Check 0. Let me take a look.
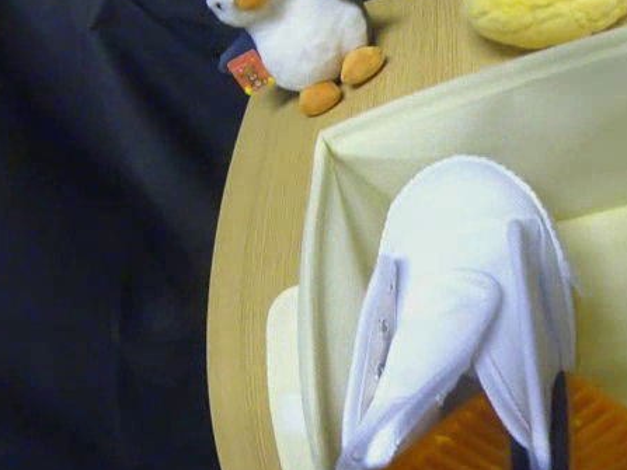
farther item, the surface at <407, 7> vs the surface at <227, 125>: the surface at <227, 125>
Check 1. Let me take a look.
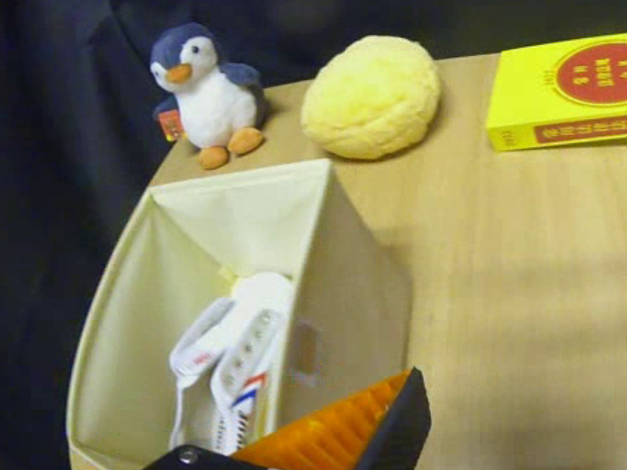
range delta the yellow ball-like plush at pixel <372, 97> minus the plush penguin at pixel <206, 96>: -154 mm
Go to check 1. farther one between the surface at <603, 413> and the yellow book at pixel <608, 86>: the yellow book at pixel <608, 86>
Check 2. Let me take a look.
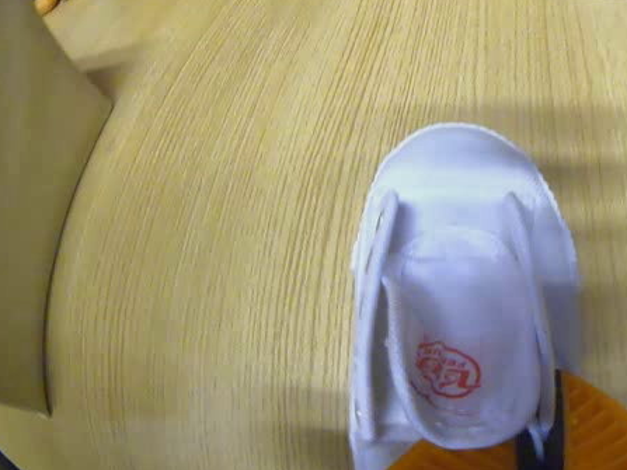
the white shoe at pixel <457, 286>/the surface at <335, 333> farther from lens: the surface at <335, 333>
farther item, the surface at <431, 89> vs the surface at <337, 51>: the surface at <337, 51>
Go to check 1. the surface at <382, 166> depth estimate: 518 mm
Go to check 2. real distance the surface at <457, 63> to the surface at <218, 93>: 156 mm
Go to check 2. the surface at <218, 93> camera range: 288 mm
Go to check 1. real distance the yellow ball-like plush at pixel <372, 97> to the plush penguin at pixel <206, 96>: 271 mm
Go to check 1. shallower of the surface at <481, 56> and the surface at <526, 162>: the surface at <526, 162>
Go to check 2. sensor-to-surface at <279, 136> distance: 253 mm
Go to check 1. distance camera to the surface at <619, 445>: 238 mm
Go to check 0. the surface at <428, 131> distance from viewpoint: 193 mm
